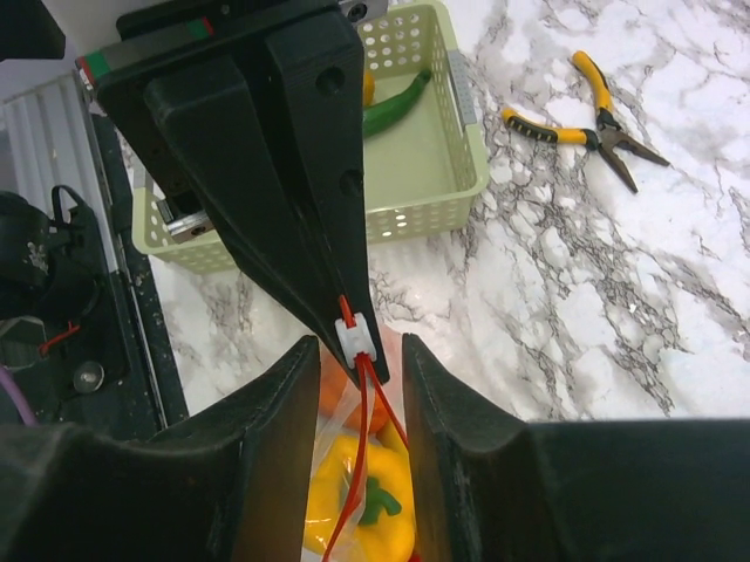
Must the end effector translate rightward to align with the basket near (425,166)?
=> Yep
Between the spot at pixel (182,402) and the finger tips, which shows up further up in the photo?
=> The finger tips
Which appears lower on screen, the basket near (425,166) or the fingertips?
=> The fingertips
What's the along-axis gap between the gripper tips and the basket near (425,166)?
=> 30.2 cm
